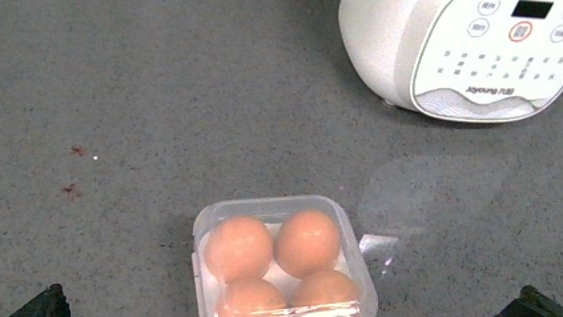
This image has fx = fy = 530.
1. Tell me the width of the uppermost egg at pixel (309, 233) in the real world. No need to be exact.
43 millimetres
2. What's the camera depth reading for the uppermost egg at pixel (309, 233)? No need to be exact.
331 millimetres
